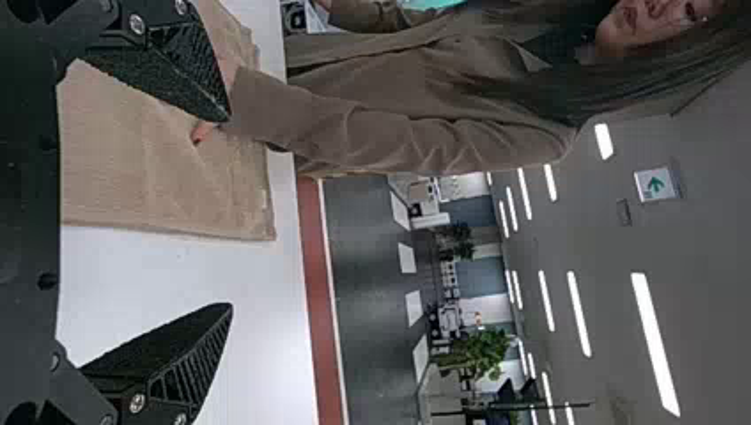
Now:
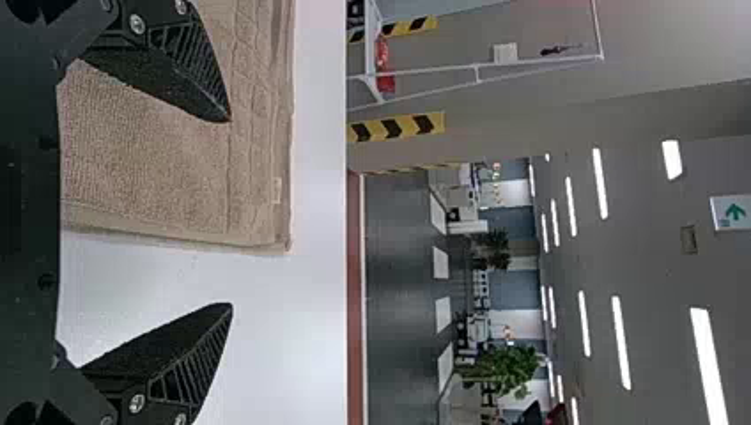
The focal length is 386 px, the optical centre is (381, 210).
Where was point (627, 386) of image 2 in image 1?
[588, 355]
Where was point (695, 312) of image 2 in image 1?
[635, 277]
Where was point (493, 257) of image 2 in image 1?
[458, 248]
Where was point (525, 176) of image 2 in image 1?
[480, 166]
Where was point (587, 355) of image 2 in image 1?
[551, 330]
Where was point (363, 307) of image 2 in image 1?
[333, 307]
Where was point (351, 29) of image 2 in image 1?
[295, 40]
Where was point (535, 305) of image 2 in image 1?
[502, 289]
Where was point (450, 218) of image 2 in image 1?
[413, 214]
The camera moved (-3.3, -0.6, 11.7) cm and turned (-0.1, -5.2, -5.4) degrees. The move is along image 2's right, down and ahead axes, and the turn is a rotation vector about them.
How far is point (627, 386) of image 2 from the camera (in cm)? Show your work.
In image 1: (588, 355)
Lens distortion: small
Without the rotation = (588, 355) rotated by (0.1, 5.2, 5.4) degrees = (620, 384)
Disparity in x = 620 − 627 = -7 px, too small to triangulate
Estimated depth ≈ 521.9 cm
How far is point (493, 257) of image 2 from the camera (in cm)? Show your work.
In image 1: (458, 248)
Lens distortion: small
Without the rotation = (458, 248) rotated by (0.1, 5.2, 5.4) degrees = (491, 257)
Disparity in x = 491 − 493 = -2 px, too small to triangulate
Estimated depth ≈ 1270.8 cm
